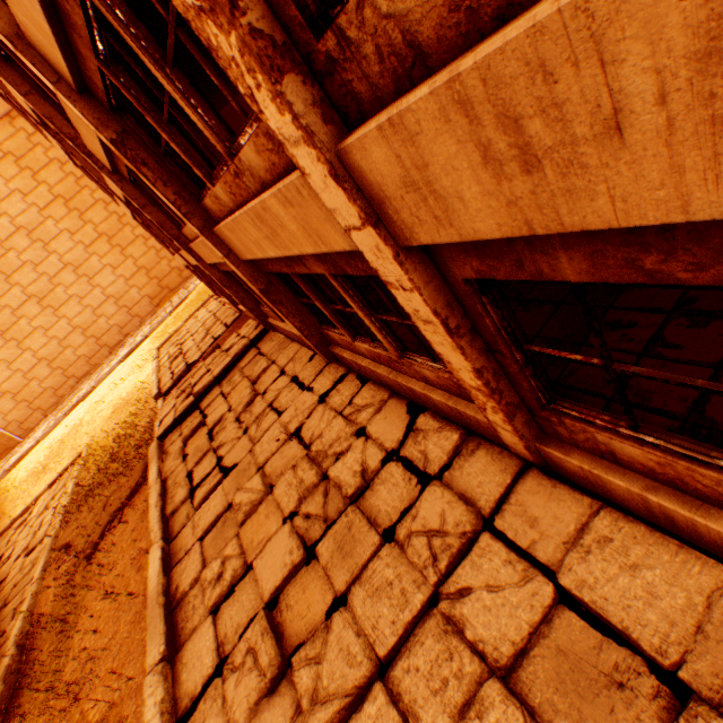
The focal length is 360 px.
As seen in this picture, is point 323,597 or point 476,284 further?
point 323,597

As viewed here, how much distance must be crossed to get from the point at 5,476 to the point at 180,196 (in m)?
31.4

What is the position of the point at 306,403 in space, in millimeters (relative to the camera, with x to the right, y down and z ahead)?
(-1123, 868, 7410)

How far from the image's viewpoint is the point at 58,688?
7.20 metres

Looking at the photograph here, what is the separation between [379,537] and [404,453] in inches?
44.7

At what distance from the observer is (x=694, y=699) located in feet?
7.12

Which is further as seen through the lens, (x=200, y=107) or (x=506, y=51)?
(x=200, y=107)

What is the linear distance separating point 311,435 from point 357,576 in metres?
2.84

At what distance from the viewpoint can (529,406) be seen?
10.6ft

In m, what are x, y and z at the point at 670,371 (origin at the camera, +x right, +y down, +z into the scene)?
(2.71, 0.08, 3.17)

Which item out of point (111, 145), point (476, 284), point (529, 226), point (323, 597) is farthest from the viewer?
point (111, 145)

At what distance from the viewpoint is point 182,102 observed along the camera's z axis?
3.20m

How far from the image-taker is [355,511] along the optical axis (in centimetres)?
472

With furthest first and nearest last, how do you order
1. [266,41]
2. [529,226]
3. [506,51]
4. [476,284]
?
[476,284]
[266,41]
[529,226]
[506,51]

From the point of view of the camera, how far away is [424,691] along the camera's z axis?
307cm

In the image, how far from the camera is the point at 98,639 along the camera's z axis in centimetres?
734

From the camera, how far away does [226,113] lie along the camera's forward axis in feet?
61.3

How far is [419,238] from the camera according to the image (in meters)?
2.09

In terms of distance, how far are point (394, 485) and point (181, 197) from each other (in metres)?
5.59

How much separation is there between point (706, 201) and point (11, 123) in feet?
145

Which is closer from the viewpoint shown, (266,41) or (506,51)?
(506,51)

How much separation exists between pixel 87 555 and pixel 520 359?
40.9ft

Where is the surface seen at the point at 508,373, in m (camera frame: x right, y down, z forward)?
(1.22, 0.10, 2.98)
